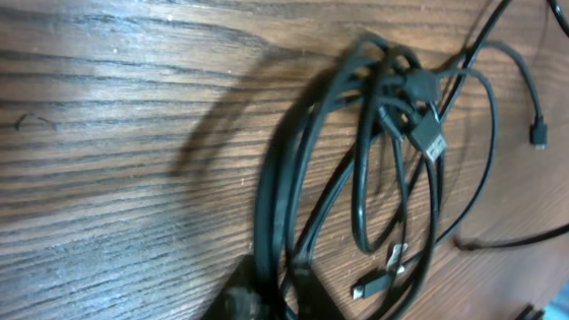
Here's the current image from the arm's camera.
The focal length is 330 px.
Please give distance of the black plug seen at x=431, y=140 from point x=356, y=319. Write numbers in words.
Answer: Thirteen centimetres
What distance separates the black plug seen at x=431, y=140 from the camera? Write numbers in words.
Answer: Seventeen centimetres
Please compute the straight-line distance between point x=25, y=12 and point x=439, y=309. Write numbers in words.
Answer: Thirty-four centimetres
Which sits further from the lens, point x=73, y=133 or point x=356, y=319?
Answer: Point x=356, y=319
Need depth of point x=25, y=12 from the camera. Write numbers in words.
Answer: Eight centimetres
